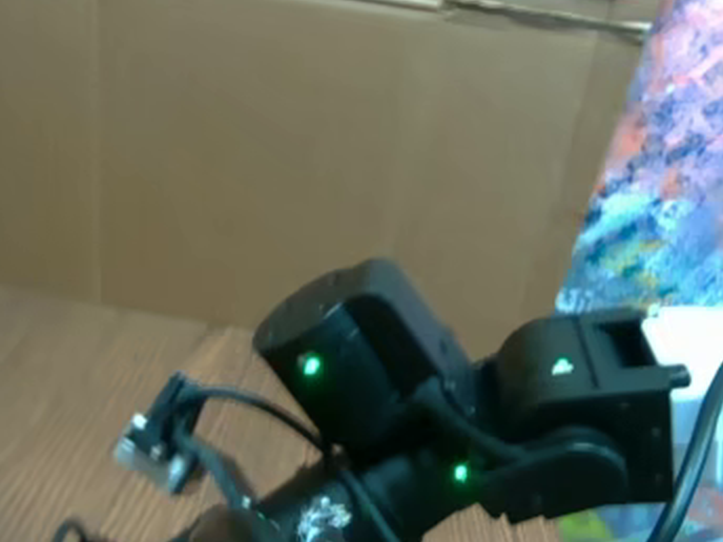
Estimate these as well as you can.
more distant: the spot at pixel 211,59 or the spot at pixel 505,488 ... The spot at pixel 211,59.
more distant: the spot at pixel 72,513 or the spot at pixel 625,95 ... The spot at pixel 625,95.
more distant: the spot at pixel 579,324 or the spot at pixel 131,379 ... The spot at pixel 131,379.
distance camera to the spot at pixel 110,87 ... 79.1 cm.
